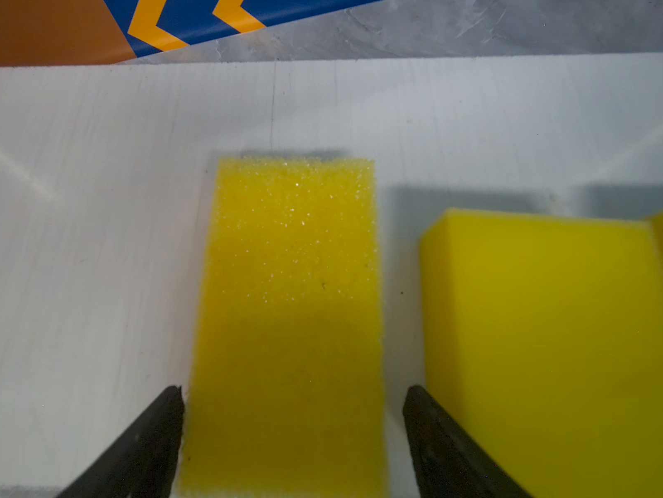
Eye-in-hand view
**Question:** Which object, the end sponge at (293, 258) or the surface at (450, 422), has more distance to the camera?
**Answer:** The end sponge at (293, 258).

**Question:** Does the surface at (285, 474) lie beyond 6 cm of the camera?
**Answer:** Yes.

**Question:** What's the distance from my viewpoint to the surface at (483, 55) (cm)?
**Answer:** 26 cm.

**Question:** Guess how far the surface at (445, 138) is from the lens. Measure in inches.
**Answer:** 6 in.

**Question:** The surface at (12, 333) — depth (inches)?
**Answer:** 4 in.

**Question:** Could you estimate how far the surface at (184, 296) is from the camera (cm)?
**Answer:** 12 cm.

